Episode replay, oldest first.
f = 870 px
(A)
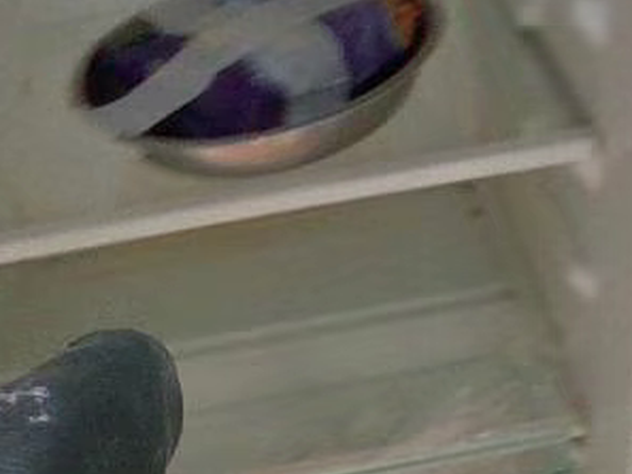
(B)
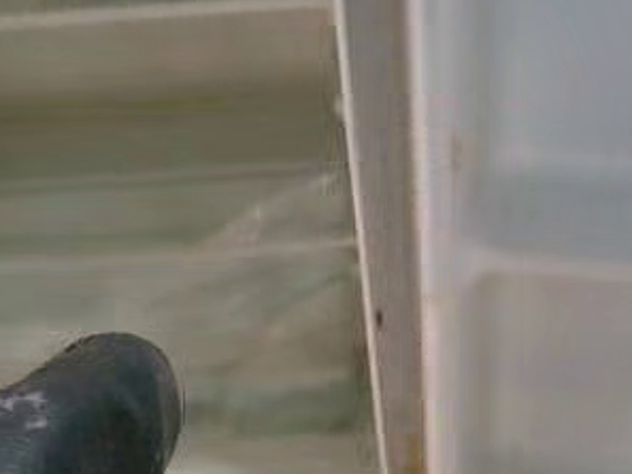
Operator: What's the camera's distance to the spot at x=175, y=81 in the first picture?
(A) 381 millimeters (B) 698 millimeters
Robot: (A)
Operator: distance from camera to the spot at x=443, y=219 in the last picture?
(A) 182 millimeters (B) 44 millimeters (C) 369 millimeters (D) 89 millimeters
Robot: (C)
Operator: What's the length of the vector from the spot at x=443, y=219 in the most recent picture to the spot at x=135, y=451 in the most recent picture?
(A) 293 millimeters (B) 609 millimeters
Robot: (A)
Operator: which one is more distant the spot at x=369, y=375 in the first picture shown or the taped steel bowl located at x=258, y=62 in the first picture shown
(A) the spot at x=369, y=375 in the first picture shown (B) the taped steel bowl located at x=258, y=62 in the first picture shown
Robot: (A)
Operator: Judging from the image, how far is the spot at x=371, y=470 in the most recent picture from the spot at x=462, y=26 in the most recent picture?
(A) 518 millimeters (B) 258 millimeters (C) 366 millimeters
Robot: (A)
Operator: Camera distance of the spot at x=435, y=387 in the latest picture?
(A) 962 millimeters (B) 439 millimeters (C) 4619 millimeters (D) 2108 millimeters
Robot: (B)
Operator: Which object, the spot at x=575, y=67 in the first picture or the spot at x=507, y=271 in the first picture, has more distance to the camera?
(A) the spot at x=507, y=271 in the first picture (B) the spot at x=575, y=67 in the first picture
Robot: (A)
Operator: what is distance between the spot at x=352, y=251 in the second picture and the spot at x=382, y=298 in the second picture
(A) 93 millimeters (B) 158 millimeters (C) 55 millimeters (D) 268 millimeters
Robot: (B)
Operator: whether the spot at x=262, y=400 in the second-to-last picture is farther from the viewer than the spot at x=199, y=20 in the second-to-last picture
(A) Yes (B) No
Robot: (A)
